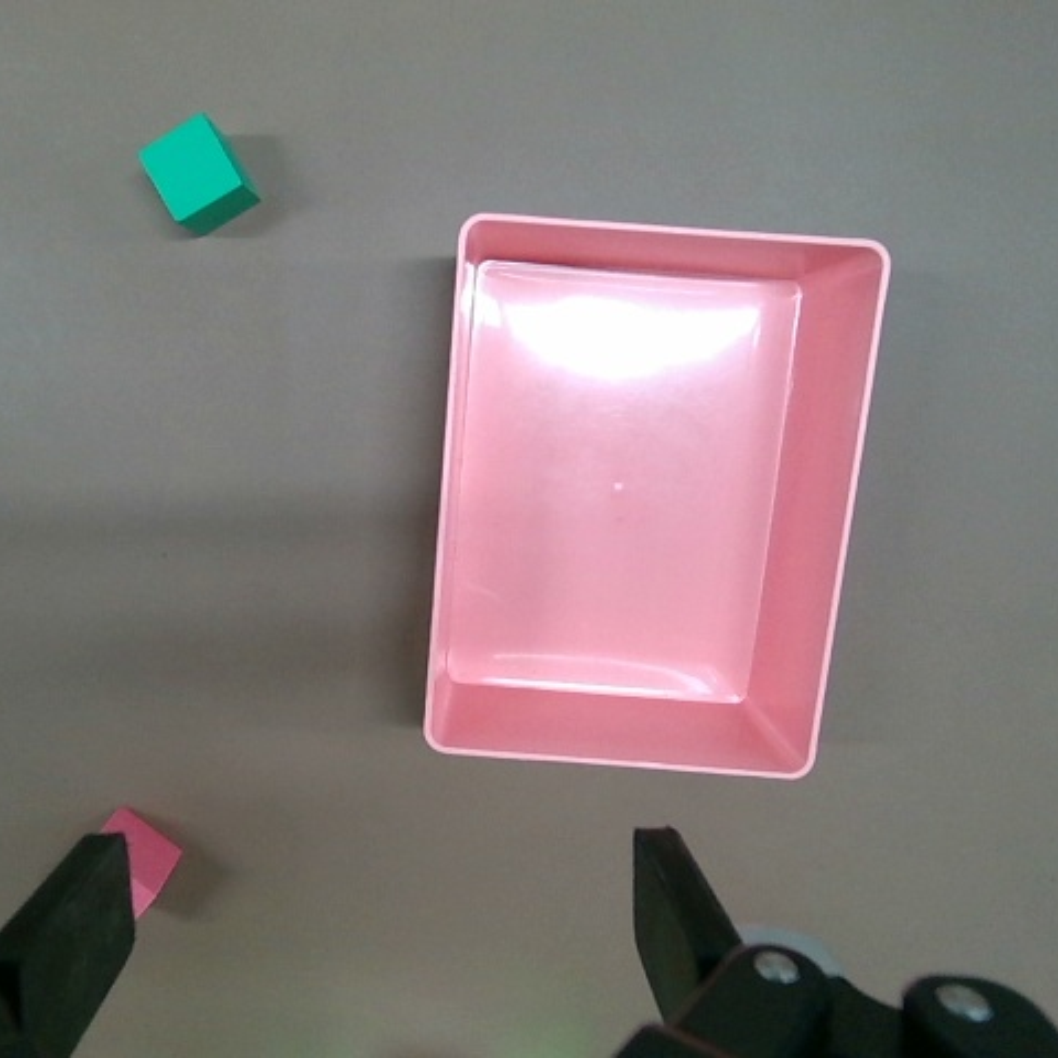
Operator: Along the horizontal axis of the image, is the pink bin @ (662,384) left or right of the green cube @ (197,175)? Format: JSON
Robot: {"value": "right"}
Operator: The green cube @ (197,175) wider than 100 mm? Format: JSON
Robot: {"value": false}
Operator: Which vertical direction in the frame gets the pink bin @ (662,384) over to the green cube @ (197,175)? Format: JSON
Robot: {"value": "up"}
